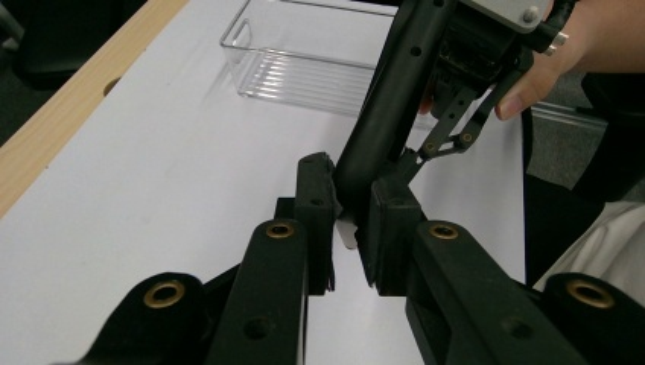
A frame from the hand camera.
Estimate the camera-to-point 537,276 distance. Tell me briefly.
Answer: Looks like 37.1 centimetres.
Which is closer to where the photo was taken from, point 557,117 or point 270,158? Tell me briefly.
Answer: Point 270,158 is closer.
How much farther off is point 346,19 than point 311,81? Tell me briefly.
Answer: 6.9 centimetres behind.
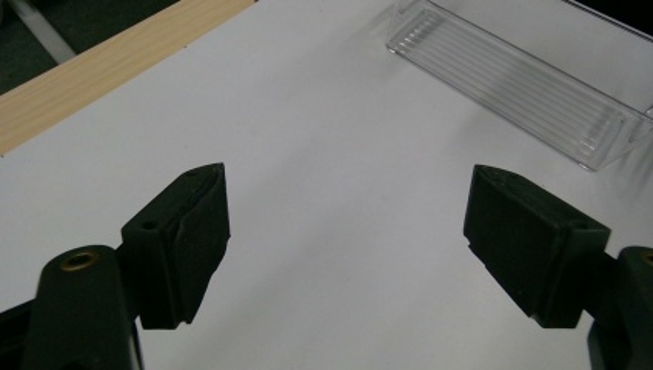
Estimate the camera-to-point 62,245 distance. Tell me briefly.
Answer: Looks like 26.4 centimetres.
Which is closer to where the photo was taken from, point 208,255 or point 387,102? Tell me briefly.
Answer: Point 208,255 is closer.
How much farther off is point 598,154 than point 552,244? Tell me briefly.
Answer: 25.1 centimetres behind.
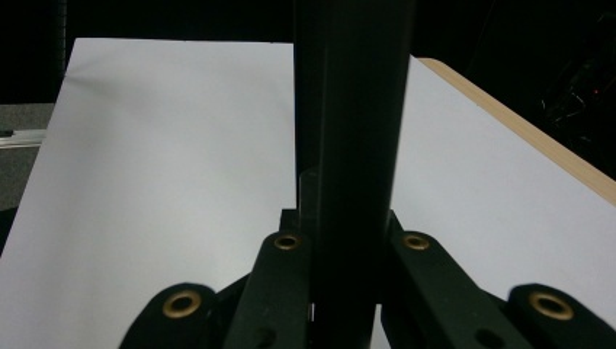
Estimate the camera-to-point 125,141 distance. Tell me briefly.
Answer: Looks like 26.9 centimetres.
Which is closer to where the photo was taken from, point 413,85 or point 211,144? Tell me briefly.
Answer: Point 211,144 is closer.
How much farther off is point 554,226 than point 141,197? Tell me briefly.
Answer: 4.8 centimetres behind.
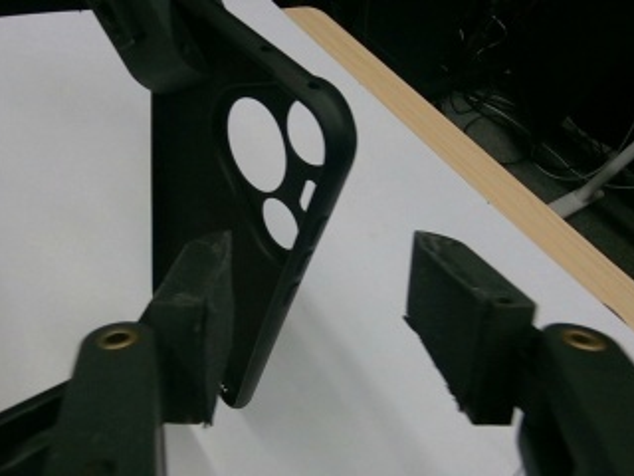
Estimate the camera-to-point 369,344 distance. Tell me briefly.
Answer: Looks like 30.0 centimetres.
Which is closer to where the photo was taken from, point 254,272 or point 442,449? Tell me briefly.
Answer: Point 254,272 is closer.
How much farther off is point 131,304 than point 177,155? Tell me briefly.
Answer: 12.3 centimetres behind.
